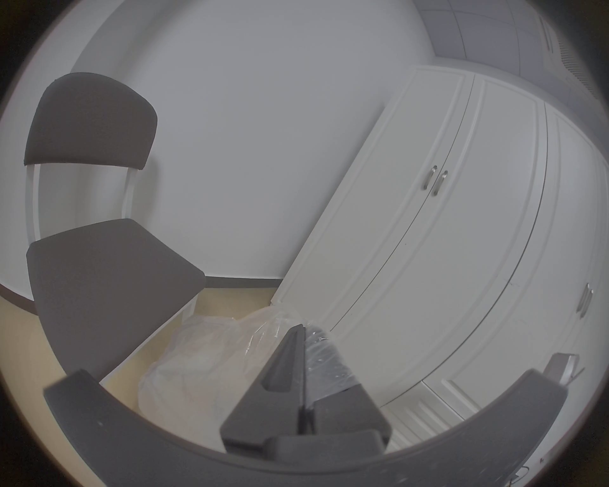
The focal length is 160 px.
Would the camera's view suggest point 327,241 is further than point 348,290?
Yes

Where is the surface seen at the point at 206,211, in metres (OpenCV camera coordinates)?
(-0.442, -0.152, 0.670)

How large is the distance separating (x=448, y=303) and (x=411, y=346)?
19.8 centimetres

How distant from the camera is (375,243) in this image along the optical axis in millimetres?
620

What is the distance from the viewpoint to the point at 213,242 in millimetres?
771

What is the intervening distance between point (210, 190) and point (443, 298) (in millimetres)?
983

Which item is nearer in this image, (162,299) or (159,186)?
(162,299)

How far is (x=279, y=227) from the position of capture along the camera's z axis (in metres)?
0.973

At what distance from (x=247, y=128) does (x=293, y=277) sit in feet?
2.482

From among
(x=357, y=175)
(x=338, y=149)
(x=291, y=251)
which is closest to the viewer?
(x=357, y=175)

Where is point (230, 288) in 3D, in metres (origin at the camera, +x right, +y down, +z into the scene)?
(-0.485, 0.286, 0.999)

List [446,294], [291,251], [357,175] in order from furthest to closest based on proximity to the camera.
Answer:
[291,251]
[357,175]
[446,294]

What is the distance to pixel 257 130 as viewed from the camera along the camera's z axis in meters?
0.598

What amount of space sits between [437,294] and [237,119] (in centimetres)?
98.1

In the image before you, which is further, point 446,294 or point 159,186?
point 159,186

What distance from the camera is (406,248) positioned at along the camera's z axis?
0.538 m

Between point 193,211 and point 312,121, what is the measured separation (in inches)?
27.96

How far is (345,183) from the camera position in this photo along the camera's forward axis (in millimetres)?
756

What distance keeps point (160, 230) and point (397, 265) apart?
0.989 metres

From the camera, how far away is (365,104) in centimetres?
76.8

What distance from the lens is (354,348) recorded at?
23.39 inches

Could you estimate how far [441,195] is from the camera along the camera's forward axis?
0.468 metres

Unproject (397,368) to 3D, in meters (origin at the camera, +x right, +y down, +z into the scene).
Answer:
(0.347, 0.462, 0.462)
